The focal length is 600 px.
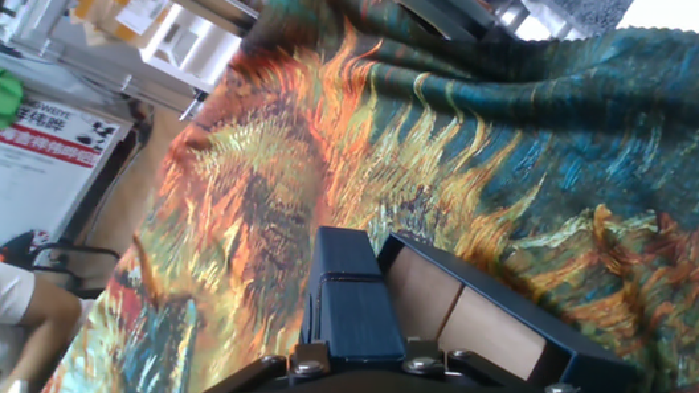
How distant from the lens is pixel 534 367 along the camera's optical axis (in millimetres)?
309

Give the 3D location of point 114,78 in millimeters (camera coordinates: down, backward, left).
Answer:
(-396, -2049, 788)

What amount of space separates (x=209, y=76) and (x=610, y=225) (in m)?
1.594

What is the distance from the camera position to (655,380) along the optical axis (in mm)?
317

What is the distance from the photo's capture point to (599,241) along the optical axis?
14.25 inches

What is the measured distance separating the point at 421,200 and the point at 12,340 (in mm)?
1394

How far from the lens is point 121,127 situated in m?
2.996

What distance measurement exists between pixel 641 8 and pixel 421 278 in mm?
219

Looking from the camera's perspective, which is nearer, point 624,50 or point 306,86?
point 624,50

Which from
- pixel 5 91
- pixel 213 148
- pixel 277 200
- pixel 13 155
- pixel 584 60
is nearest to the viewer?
pixel 584 60

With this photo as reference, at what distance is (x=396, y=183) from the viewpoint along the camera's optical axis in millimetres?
504

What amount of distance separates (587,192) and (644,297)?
75 millimetres

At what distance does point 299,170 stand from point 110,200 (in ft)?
9.741

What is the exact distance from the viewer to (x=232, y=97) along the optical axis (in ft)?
2.329

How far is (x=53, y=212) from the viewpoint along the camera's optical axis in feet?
10.274

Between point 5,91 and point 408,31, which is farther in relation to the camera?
point 5,91

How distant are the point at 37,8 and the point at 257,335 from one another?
5.041ft

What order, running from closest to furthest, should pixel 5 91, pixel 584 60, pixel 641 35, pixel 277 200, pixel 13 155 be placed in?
pixel 641 35 → pixel 584 60 → pixel 277 200 → pixel 5 91 → pixel 13 155

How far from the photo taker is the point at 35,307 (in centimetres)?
151.0

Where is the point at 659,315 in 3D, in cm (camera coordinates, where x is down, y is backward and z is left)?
(6.5, -32.0, -16.9)

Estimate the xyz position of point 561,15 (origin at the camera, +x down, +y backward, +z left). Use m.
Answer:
(-0.131, -0.423, -0.153)

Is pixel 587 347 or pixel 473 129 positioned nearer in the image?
pixel 587 347

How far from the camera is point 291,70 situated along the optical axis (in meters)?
0.659
